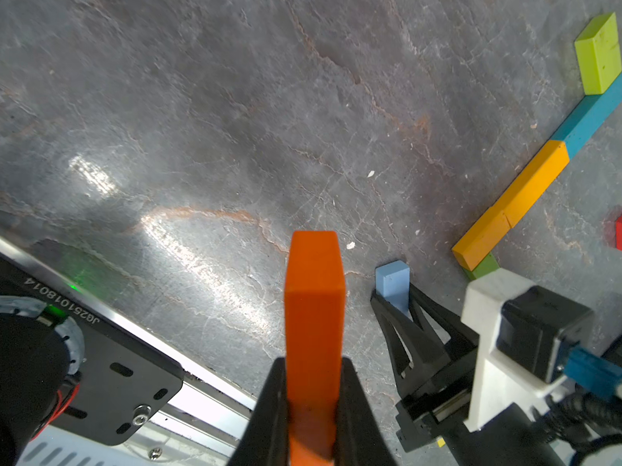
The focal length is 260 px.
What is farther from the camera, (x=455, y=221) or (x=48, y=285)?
(x=455, y=221)

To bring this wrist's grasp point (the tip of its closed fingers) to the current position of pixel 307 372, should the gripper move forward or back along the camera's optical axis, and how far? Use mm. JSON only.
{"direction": "back", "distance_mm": 26}

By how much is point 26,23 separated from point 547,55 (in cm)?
37.5

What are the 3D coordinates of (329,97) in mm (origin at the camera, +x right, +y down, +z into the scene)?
(13, -88, 179)

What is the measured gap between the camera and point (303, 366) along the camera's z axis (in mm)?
70

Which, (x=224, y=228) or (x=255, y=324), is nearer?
(x=224, y=228)

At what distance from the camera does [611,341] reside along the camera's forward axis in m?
0.54

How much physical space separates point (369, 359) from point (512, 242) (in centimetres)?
21.2

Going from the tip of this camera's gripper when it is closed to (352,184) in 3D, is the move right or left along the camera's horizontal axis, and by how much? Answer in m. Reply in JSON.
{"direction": "right", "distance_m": 0.033}

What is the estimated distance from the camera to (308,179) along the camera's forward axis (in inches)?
7.62

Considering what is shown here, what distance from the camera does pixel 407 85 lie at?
0.20 metres

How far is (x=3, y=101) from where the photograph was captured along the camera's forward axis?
4.94 inches

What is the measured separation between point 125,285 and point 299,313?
162mm

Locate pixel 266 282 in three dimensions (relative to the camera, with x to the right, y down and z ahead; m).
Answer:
(-0.036, 0.037, 0.209)

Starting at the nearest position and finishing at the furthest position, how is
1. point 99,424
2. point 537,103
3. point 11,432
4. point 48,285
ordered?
point 11,432 → point 48,285 → point 99,424 → point 537,103

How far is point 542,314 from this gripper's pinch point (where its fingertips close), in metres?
0.12

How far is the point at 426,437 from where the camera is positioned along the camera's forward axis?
0.18 meters

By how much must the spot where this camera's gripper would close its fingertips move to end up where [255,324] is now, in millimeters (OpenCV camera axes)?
(-46, 24, 122)

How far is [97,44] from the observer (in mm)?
130

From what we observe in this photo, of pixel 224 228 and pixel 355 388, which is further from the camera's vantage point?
pixel 224 228

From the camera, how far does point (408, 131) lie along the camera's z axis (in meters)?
0.21

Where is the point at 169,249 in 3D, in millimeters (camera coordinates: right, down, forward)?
(-95, 10, 175)

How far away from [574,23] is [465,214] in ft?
0.61

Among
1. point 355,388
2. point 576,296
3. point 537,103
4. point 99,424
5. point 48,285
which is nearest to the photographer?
point 355,388

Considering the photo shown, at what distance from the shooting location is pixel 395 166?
0.710 feet

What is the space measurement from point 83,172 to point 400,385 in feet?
0.83

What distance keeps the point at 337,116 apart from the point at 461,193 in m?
0.15
